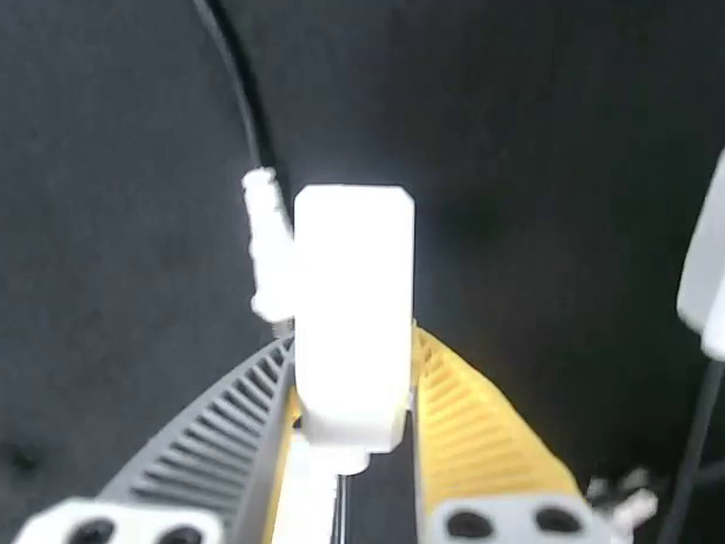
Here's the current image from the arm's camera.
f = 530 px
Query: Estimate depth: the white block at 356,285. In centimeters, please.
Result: 10.4 centimeters
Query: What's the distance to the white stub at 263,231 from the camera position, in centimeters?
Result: 13.3 centimeters
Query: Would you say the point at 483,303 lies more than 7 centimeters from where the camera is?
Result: yes
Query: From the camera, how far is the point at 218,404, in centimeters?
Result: 10.1 centimeters
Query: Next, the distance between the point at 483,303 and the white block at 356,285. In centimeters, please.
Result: 6.1 centimeters
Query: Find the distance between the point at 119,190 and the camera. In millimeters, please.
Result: 141 millimeters
